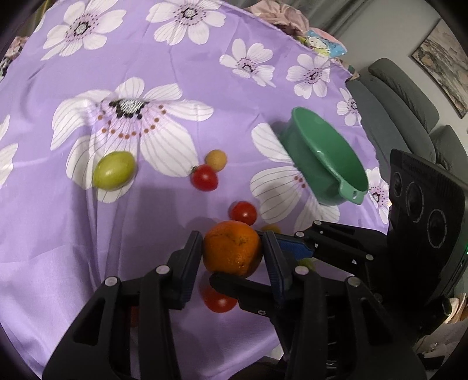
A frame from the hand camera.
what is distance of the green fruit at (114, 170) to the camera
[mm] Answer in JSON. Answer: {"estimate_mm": 134}
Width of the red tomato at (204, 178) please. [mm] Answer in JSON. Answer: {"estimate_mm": 28}
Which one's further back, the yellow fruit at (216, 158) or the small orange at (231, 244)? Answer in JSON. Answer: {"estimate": "yellow fruit"}
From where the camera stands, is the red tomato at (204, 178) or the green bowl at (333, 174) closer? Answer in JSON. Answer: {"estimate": "red tomato"}
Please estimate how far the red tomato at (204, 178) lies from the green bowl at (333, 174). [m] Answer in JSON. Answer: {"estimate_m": 0.172}
